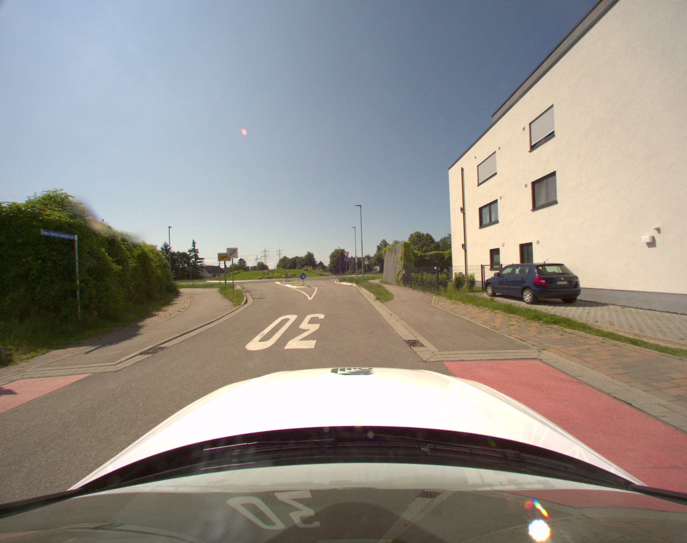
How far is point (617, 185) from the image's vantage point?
28.0ft

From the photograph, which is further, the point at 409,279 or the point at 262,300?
the point at 409,279

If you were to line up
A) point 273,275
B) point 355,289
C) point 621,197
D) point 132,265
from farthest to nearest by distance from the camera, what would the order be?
1. point 273,275
2. point 355,289
3. point 132,265
4. point 621,197

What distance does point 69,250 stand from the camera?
7.82 m

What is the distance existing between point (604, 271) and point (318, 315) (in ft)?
33.4

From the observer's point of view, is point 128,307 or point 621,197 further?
point 128,307

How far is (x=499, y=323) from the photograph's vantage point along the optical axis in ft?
22.4

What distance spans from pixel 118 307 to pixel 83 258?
2316mm

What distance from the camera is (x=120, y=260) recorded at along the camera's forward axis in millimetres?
11528

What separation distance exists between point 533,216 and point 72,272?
1815 centimetres

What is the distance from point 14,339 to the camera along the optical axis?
19.5ft

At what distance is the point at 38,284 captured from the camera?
24.5ft

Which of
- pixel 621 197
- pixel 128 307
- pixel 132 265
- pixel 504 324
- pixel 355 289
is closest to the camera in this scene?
pixel 504 324

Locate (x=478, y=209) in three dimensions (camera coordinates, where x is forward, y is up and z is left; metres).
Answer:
(17.33, 4.02, -8.80)

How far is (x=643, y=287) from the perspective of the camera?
25.9 ft

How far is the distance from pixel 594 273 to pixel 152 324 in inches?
628

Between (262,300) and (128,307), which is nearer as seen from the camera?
(128,307)

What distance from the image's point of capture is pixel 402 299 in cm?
1247

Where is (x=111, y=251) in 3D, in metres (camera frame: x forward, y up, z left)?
(11.29, 0.81, 10.38)

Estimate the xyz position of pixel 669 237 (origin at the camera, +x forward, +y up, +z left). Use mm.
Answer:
(7216, 900, -9005)

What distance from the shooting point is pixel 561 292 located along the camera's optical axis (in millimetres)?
8738

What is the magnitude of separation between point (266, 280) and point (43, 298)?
116 ft

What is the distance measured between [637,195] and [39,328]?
17.6 meters
